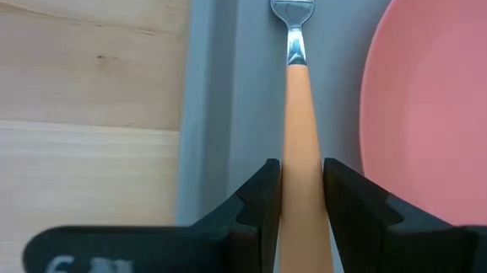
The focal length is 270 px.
I wonder which is closer to the gripper fingertips, the plate at (457, 96) or the fork at (294, 70).
fork
